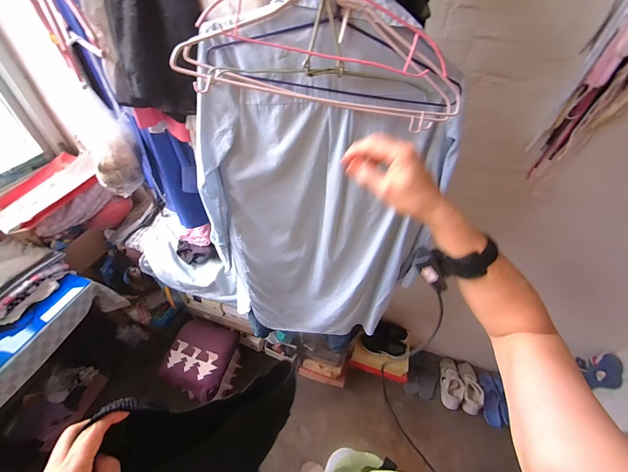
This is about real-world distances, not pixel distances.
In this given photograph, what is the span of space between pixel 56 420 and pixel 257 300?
112.8 centimetres

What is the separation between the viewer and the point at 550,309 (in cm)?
127.3

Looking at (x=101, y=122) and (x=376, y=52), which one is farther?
(x=101, y=122)

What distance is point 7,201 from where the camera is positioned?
3.391 ft

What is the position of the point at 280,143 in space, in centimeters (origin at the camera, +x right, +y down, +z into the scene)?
(-6.5, -17.9, 51.5)

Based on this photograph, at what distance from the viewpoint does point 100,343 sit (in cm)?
135.4

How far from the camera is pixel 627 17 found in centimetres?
51.9

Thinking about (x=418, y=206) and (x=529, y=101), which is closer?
(x=418, y=206)

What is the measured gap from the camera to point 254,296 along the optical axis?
2.829ft

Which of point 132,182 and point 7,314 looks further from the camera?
point 7,314

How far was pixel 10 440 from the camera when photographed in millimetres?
1064

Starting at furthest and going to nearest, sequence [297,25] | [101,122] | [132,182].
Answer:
[101,122]
[132,182]
[297,25]

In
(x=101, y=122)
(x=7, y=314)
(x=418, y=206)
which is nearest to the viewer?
(x=418, y=206)

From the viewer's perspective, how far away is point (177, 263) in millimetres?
1052

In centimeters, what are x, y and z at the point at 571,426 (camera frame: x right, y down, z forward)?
(24.1, 17.8, 24.9)

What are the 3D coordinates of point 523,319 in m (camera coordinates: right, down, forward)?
(0.281, 0.111, 0.356)

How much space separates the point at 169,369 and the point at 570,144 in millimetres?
1632

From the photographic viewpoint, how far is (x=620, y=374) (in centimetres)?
111.4

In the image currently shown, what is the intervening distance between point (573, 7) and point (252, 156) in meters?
0.733

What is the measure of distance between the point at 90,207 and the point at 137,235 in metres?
0.228

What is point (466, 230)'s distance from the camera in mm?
341

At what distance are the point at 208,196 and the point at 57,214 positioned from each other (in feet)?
2.921

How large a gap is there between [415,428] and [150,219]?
163.2 cm
